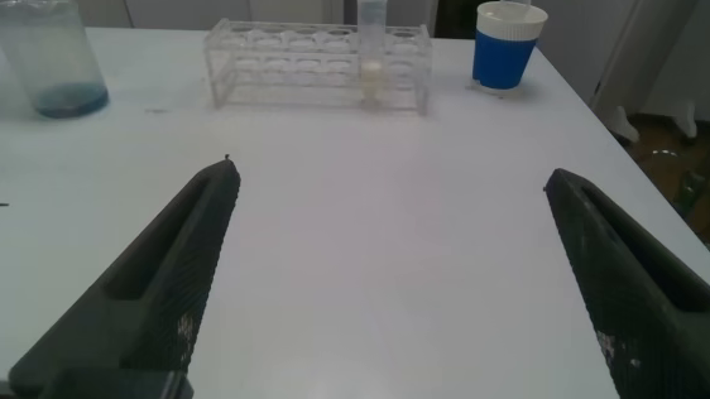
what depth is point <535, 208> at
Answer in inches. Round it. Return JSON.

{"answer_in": 13}

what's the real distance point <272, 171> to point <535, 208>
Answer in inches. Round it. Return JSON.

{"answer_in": 9}

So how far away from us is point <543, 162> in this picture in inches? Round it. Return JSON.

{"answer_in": 15}

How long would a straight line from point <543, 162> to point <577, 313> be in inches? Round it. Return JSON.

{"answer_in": 7}

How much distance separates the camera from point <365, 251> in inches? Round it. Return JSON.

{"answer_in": 12}

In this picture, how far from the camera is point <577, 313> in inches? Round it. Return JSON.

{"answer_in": 10}

